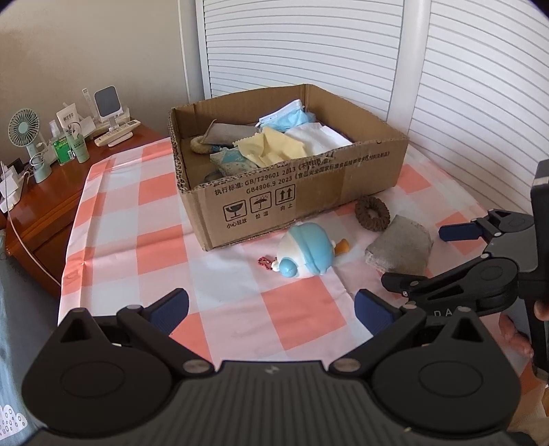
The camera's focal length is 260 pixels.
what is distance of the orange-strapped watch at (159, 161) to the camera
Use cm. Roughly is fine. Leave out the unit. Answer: Orange-strapped watch not found.
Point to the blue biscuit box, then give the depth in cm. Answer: No blue biscuit box visible.
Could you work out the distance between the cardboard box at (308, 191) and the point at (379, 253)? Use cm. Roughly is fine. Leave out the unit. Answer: 9
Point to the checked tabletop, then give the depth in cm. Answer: (144, 240), 26 cm
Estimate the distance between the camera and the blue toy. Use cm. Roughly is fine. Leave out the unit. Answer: 20
